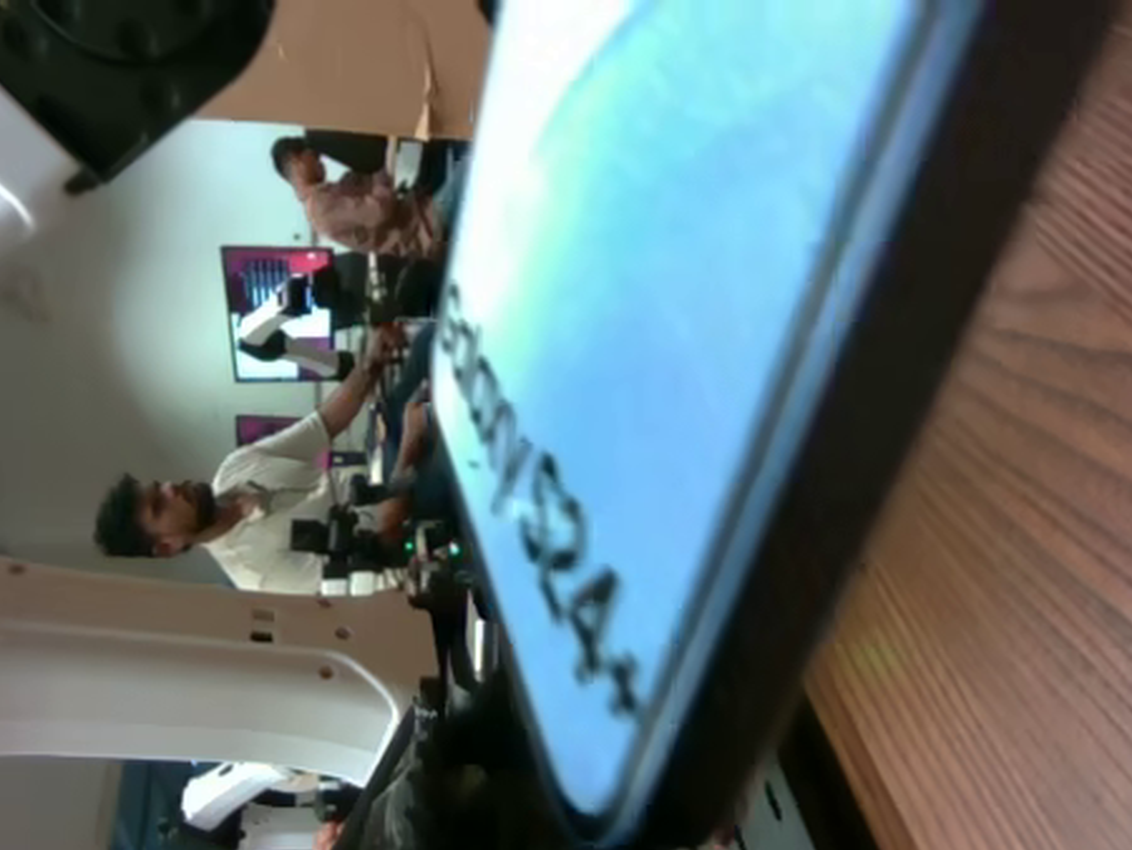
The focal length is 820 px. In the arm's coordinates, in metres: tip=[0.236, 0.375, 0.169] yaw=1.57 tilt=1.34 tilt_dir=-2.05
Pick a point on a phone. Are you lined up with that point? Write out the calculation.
Phone: pixel (718, 328)
Where the gripper would land if lowered straight down: right of the picture
Gap right in the picture: about 0.055 m (measured in the arm's xy plane; from this camera angle, the point appears left of the landing spot)
Gap up in the picture: about 0.040 m
Picture right, in the arm's axes = (cos(yaw), sin(yaw)) = (cos(1.57), sin(1.57)) = (0.001, 1.000)
Picture up, in the arm's axes = (-sin(yaw), cos(yaw)) = (-1.000, 0.001)
Move = gap right * picture right + gap up * picture up = 0.055 * (0.001, 1.000) + 0.040 * (-1.000, 0.001) = (-0.040, 0.055) m
Goal = tip + move = (0.236, 0.375) + (-0.040, 0.055) = (0.196, 0.430) m
Length of the move = sqrt((-0.040)^2 + 0.055^2) = 0.068 m
Lined up (within 0.02 m)? 0.068 >= 0.02, so no
